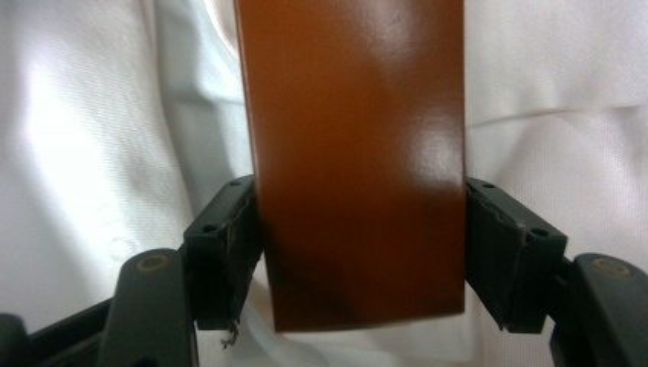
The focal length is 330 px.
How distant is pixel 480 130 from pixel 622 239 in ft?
0.222

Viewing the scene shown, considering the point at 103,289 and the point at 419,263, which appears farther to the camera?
the point at 103,289

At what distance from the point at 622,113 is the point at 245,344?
0.164m

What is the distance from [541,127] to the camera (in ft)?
0.430

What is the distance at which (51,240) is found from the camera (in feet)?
0.348

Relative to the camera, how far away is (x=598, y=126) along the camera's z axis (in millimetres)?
122

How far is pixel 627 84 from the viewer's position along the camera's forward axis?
11.1cm

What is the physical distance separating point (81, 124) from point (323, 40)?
81mm

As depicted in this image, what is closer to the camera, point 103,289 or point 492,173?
point 103,289

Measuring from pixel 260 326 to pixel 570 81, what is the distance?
152mm

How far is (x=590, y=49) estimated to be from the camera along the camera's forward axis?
0.113 meters

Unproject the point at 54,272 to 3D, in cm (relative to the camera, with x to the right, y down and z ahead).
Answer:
(-8.8, 3.0, 10.8)

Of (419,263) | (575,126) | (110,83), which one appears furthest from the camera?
(575,126)

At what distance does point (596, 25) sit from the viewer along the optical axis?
0.109 meters

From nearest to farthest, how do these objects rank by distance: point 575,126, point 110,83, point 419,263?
point 419,263
point 110,83
point 575,126

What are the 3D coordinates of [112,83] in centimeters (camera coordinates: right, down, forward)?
(-6.5, -3.1, 10.2)

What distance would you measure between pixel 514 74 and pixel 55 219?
6.65 inches

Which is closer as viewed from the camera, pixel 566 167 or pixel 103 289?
pixel 103 289

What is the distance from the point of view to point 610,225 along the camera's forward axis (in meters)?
0.129

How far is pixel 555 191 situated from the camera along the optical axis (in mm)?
134

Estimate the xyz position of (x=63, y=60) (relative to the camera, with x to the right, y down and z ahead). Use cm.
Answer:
(-7.6, -3.6, 9.6)

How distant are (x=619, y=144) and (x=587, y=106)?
0.018 m

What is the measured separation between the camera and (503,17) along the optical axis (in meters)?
0.121
